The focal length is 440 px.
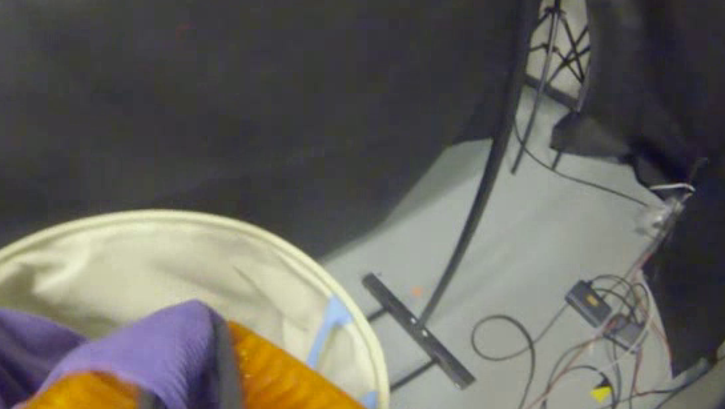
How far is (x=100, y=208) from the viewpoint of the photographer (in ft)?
1.742

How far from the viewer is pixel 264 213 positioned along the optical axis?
0.745 meters

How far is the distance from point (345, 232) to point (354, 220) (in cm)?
4.2

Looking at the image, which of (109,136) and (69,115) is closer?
(69,115)

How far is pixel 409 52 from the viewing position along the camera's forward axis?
63.5 centimetres

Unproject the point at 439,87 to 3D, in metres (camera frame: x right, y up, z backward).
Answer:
(0.149, 0.222, -0.729)

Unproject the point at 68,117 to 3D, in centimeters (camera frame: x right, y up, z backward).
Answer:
(-35.2, 11.9, -41.5)

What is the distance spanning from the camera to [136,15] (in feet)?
1.245

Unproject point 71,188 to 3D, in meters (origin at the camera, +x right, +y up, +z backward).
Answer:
(-0.395, 0.018, -0.483)

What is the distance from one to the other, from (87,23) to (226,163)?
30.9 centimetres

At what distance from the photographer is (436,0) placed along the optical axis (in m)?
0.589

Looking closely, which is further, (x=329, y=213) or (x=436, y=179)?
(x=436, y=179)

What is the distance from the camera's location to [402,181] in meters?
0.916

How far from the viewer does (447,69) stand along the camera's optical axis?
70.8cm

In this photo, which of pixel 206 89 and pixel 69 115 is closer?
pixel 69 115

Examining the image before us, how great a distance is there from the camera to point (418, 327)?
0.899m

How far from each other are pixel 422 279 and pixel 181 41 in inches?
31.96

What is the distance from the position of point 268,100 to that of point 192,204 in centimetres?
22.6

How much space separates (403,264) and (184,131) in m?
0.682

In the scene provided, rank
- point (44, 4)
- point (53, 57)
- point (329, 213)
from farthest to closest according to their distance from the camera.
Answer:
point (329, 213), point (53, 57), point (44, 4)

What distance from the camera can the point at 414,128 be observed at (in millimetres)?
787

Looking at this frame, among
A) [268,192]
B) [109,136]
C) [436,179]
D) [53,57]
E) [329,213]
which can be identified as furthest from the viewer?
[436,179]

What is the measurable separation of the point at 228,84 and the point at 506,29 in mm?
540
